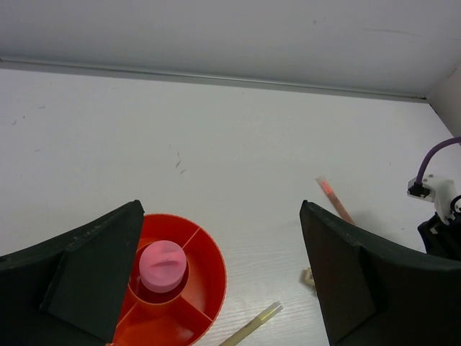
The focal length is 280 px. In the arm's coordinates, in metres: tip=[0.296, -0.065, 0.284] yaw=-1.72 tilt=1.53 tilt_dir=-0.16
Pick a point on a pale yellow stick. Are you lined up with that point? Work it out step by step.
Pale yellow stick: at (271, 311)
Spot straight below the gripper: (183, 297)
Gap right in the image ~ 0.130 m
Gap up in the image ~ 0.009 m, ignoring height (the point only appears below the landing spot because of the viewpoint)
Image right, in the arm's axes = (cos(yaw), sin(yaw)) = (cos(-1.72), sin(-1.72)) = (-0.149, -0.989)
Image up, in the arm's axes = (-sin(yaw), cos(yaw)) = (0.989, -0.149)
Move = gap right * image right + gap up * image up = 0.130 * (-0.149, -0.989) + 0.009 * (0.989, -0.149) = (-0.010, -0.130) m
Goal = tip + move = (0.296, -0.065) + (-0.010, -0.130) = (0.286, -0.195) m
Length of the move = sqrt((-0.010)**2 + (-0.130)**2) = 0.130 m
Lined up (within 0.02 m)? 0.130 >= 0.02, so no
